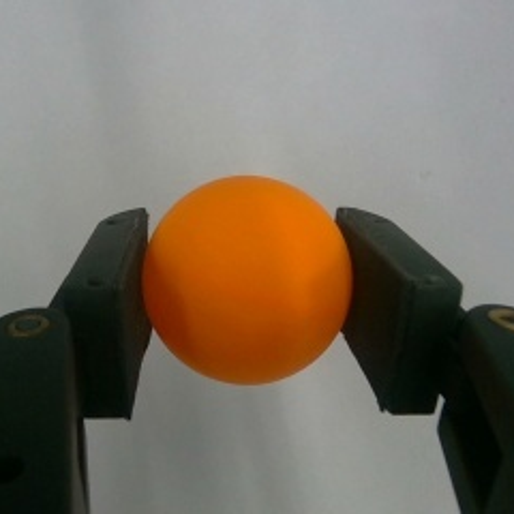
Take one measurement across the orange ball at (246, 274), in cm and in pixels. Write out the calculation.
Physical size ≈ 4.3 cm
Edge pixels: (246, 176), (246, 382)
Apparent size = 382 − 176 = 206 px
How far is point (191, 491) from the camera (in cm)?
17.6
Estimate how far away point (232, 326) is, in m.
0.089
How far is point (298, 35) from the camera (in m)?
0.185
